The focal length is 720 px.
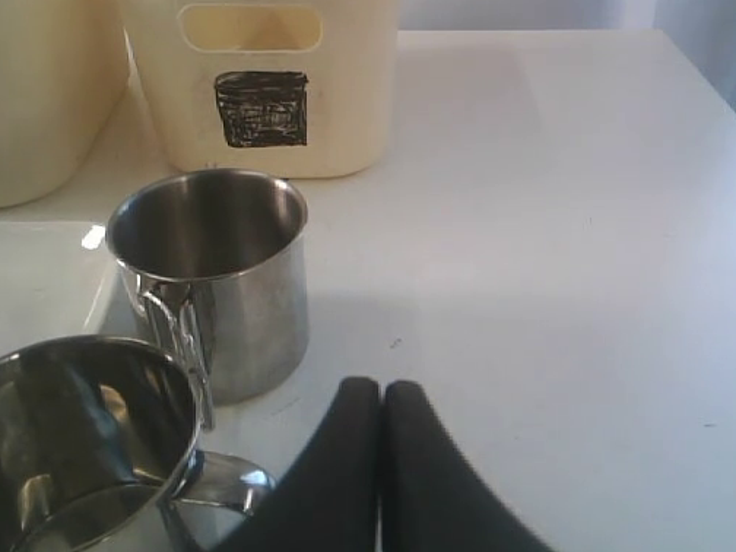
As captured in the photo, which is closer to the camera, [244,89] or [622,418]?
[622,418]

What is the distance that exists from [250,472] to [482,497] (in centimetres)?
17.3

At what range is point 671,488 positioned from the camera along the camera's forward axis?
31.0cm

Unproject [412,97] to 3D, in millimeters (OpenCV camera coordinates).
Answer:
(39, -158, 627)

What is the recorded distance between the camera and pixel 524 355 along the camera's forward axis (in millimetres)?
374

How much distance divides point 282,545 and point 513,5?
784mm

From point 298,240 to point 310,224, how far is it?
15.5 centimetres

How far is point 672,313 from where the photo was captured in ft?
1.299

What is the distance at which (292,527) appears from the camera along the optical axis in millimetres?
76

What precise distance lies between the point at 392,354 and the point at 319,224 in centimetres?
13.3

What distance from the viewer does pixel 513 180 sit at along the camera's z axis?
0.513m

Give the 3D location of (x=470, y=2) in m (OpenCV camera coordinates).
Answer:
(0.111, -0.296, 0.764)

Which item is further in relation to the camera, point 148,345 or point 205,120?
point 205,120

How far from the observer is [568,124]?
22.64 inches

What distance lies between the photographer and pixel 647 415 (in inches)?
13.43

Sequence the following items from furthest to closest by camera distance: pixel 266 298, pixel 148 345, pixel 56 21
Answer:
pixel 56 21, pixel 266 298, pixel 148 345

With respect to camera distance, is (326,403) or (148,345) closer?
(148,345)

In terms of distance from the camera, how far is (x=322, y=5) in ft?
1.383

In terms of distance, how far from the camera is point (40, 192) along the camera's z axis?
1.680 feet

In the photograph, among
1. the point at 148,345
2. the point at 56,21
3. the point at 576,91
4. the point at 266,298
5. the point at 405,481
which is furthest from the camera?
the point at 576,91

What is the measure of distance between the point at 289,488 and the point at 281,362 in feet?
0.899

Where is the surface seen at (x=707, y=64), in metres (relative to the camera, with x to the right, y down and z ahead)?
(0.378, -0.235, 0.790)

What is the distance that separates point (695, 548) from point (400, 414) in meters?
0.234
